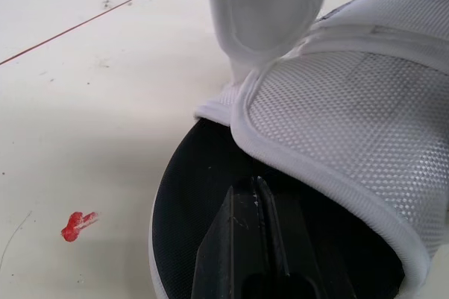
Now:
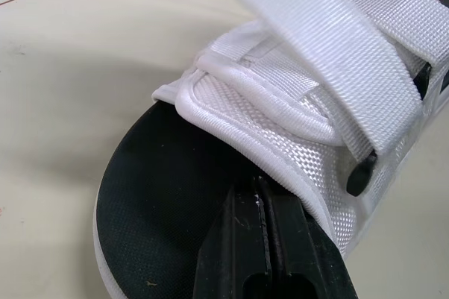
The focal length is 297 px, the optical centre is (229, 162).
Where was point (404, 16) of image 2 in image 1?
out of view
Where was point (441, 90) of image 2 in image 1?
out of view
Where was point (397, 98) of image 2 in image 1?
out of view
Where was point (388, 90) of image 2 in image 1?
out of view
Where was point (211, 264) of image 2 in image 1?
on the gripper
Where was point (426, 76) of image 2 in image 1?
out of view
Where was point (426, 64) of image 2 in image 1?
out of view
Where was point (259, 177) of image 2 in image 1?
on the gripper
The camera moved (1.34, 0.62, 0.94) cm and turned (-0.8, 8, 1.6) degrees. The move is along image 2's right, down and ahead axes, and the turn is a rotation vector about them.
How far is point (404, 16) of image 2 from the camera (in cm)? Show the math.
In image 1: out of view, so can't triangulate
Estimated depth ~ 9.1 cm
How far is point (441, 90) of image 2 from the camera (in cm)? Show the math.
In image 1: out of view, so can't triangulate
Estimated depth ~ 10.0 cm
